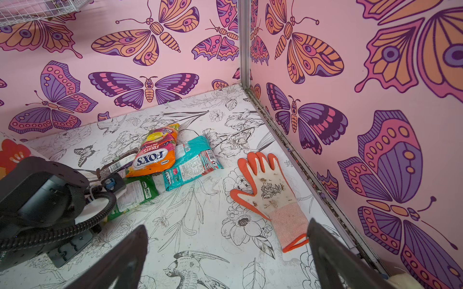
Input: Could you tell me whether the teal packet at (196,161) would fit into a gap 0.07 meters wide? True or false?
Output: false
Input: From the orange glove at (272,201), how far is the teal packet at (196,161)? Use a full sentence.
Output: The teal packet at (196,161) lies at a distance from the orange glove at (272,201) of about 0.205 meters.
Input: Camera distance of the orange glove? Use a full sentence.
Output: The orange glove lies at roughly 0.358 meters from the camera.
